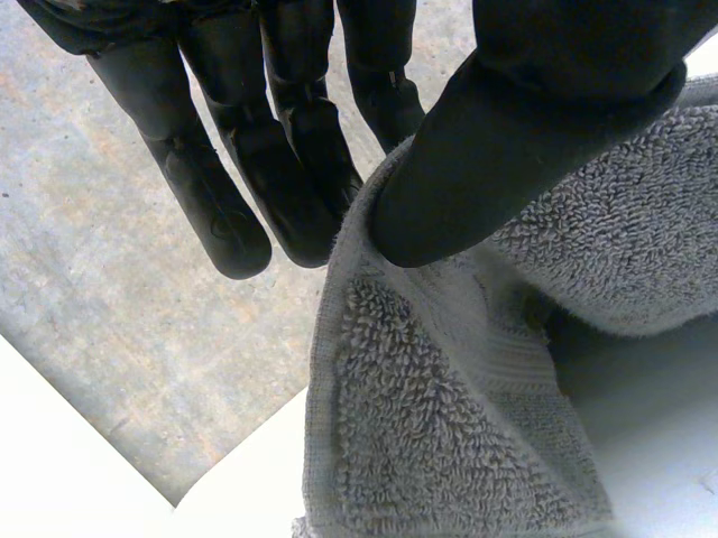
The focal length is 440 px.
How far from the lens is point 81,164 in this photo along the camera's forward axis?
0.593 meters

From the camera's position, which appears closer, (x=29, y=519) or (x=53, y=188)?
(x=29, y=519)

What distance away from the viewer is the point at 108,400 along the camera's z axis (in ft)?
2.014

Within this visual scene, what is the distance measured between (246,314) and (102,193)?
257 millimetres

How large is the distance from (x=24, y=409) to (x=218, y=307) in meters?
0.254

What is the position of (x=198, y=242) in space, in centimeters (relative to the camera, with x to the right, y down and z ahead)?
(-23.1, -4.3, 62.8)

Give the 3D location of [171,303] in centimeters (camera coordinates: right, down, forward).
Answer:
(-26.9, 4.3, 62.4)

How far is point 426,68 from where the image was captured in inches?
26.88

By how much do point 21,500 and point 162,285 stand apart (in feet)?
0.951

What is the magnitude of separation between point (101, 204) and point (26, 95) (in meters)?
0.166

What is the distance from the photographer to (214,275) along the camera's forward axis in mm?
634

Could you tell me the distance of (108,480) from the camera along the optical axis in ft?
1.847

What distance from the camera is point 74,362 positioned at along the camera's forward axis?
1.978 feet

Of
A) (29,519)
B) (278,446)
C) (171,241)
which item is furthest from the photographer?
(171,241)

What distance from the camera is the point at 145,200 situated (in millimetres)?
611

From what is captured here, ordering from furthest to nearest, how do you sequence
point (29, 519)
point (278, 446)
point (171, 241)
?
point (171, 241) > point (278, 446) > point (29, 519)

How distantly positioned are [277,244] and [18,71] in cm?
40.4

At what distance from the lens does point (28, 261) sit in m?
0.586

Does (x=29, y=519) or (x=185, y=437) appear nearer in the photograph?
(x=29, y=519)

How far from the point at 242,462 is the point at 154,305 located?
24.9 centimetres

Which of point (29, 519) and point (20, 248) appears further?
point (20, 248)

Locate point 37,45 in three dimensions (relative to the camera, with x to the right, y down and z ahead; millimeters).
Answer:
(-426, -301, 577)

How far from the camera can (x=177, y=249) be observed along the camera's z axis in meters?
0.623
